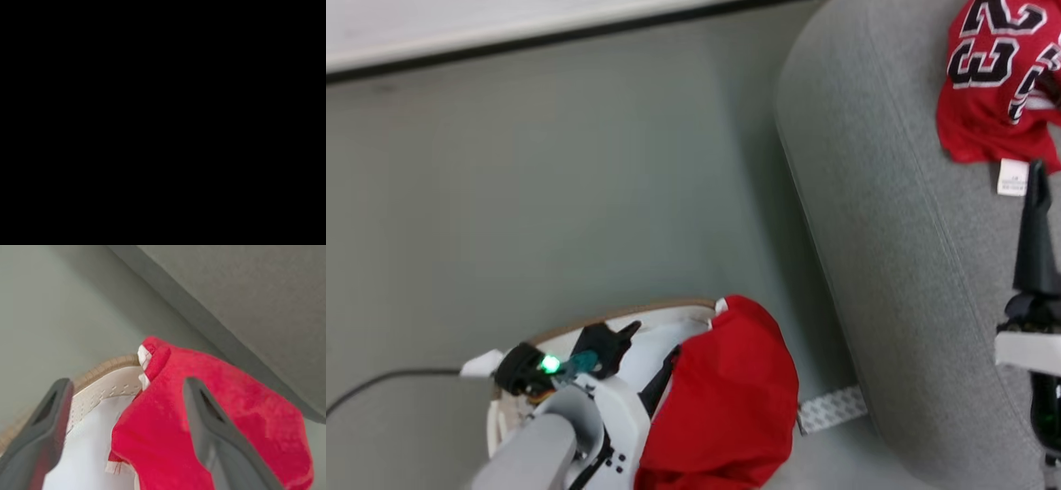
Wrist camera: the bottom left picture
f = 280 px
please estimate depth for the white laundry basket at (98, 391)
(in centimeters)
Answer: Approximately 28.3 cm.
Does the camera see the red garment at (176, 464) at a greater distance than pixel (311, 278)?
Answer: No.
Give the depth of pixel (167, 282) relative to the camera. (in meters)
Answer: Approximately 0.392 m.
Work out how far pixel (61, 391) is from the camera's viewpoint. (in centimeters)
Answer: Approximately 9.3 cm.
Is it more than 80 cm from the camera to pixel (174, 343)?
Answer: No.
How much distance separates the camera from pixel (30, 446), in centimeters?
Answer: Approximately 7.2 cm.
